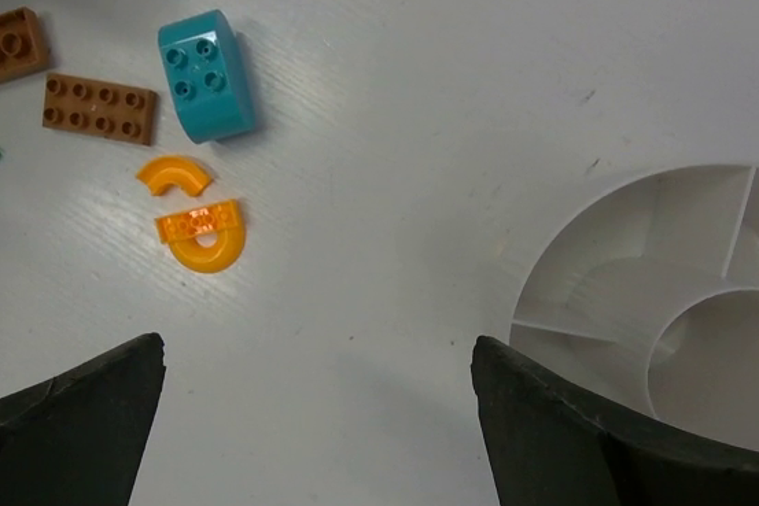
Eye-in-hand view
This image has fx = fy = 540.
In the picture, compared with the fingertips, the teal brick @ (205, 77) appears higher.
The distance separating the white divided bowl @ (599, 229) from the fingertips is 0.19 meters.
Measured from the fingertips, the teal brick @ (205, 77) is 0.18 meters away.
